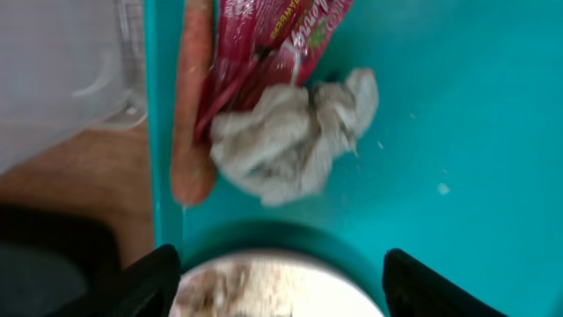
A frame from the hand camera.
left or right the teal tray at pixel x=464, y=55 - right
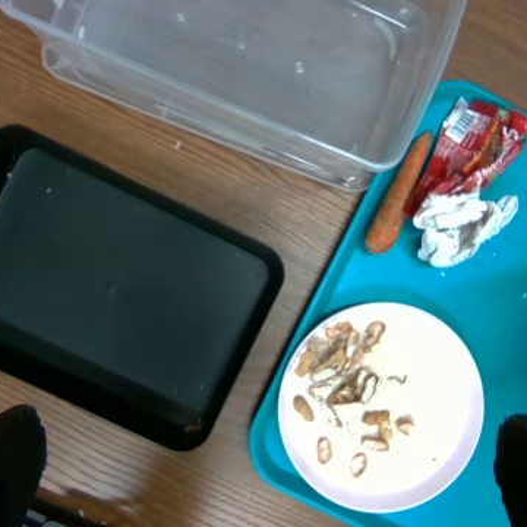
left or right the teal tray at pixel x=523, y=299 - right
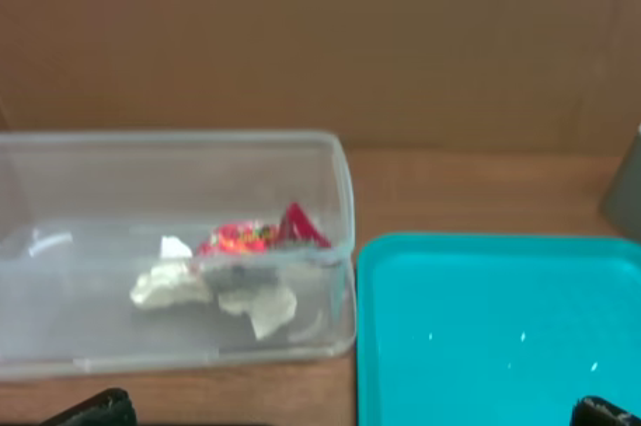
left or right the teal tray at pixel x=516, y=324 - right
